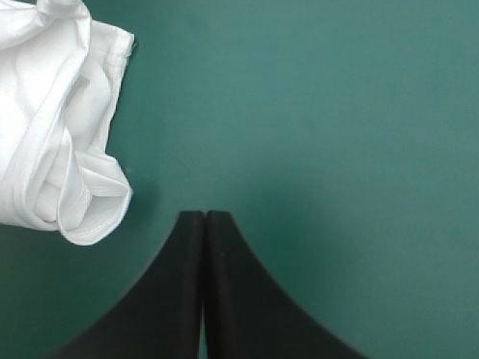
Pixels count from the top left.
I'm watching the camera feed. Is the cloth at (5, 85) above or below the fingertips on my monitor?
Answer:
The cloth at (5, 85) appears above the fingertips in the image.
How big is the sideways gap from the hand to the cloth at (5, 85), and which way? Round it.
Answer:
About 13 cm left.
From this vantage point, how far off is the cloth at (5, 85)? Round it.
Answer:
Roughly 31 cm from the viewpoint.
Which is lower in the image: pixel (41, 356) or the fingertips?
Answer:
In the image, pixel (41, 356) appears lower than the fingertips.
